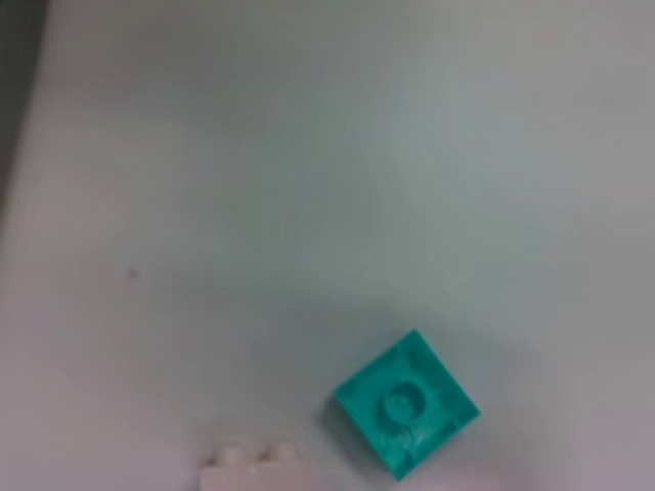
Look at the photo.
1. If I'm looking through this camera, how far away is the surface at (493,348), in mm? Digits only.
199
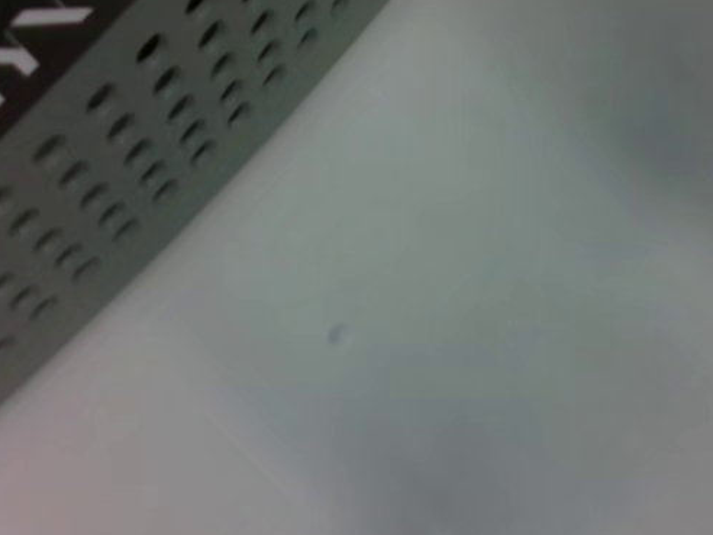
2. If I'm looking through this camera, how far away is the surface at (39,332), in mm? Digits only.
169
